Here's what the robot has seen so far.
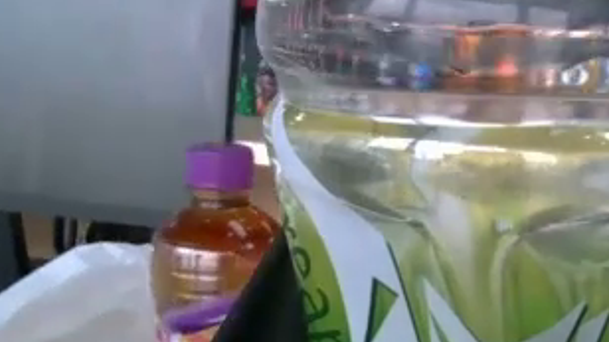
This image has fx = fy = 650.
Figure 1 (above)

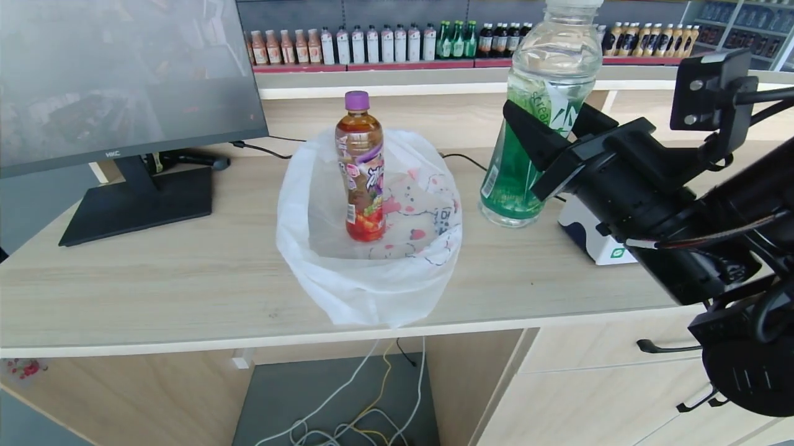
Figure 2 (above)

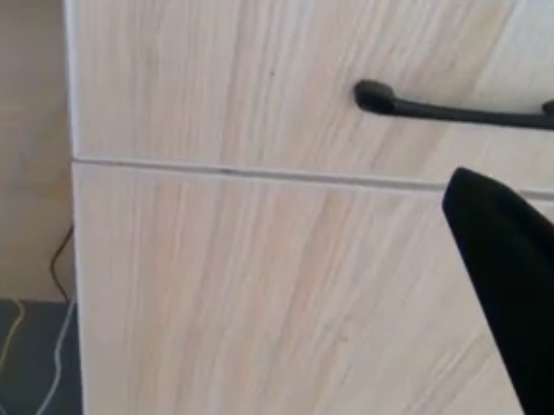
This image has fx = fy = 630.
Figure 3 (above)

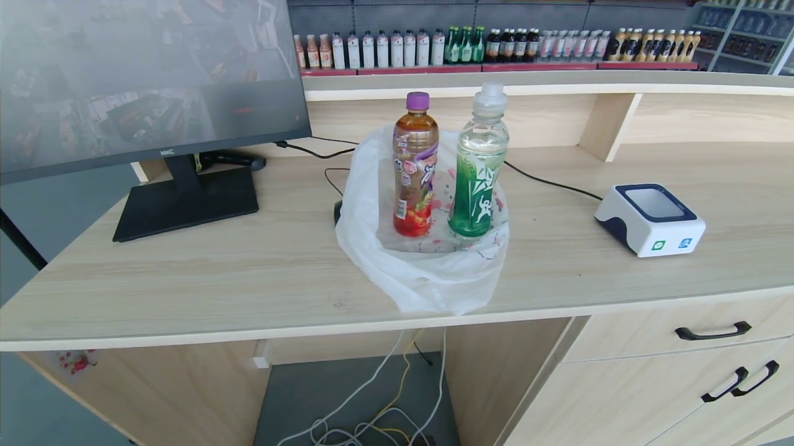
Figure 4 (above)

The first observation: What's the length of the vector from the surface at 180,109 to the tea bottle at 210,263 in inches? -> around 12.7 inches
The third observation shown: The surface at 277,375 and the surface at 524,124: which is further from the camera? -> the surface at 277,375
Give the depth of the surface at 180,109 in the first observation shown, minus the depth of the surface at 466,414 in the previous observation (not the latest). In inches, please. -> -6.3 inches
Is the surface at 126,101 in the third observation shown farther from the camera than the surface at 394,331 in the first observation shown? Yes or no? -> yes
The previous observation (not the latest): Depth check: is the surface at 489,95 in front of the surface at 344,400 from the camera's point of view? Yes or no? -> yes
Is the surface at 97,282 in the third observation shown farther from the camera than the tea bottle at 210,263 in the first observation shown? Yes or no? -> yes
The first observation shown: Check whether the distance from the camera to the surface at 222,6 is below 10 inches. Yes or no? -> no
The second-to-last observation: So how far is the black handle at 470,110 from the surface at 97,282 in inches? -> around 11.8 inches
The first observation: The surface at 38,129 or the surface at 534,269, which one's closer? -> the surface at 534,269
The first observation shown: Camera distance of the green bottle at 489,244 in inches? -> around 3.0 inches
